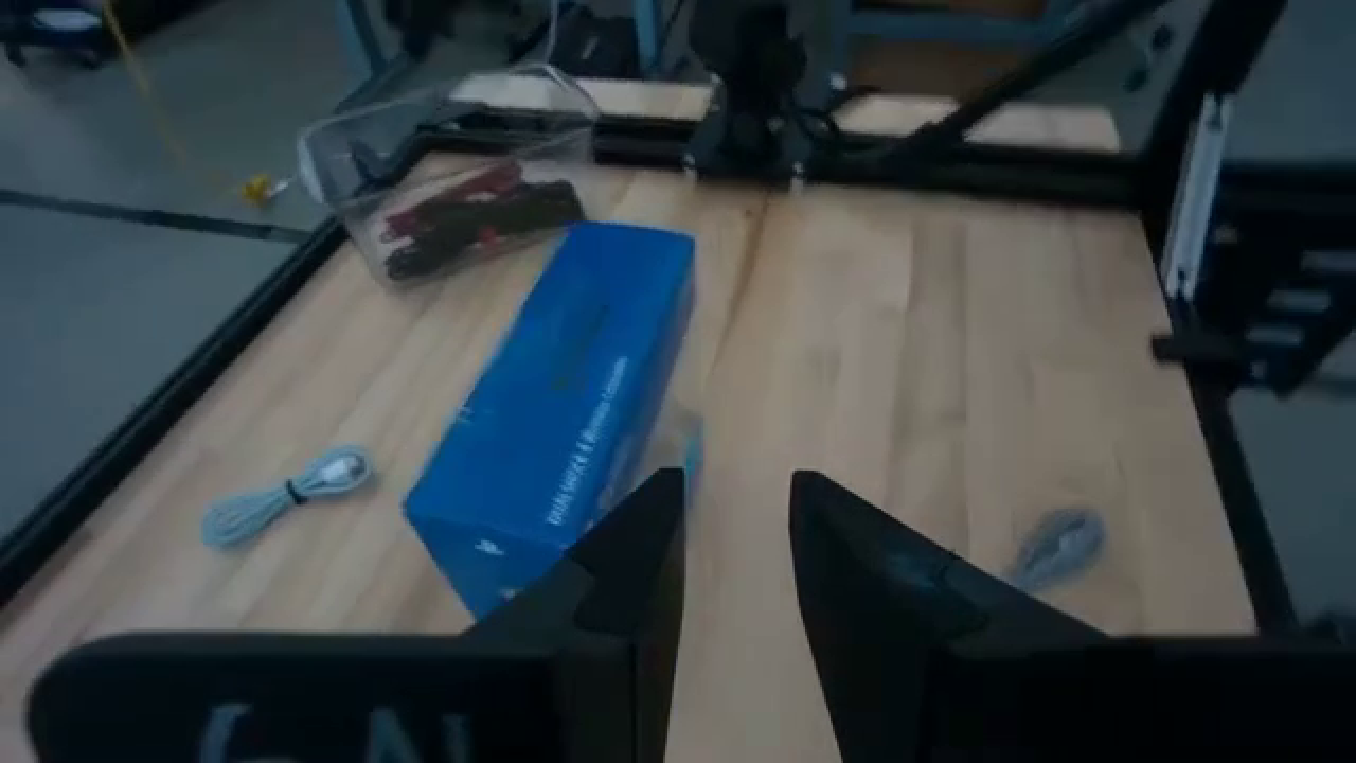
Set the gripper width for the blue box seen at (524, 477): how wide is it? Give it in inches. roughly 2.8 inches
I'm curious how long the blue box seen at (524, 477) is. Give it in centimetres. Around 18.5 centimetres, longest side.
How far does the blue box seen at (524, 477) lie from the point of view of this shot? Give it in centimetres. I'd estimate 24.2 centimetres.
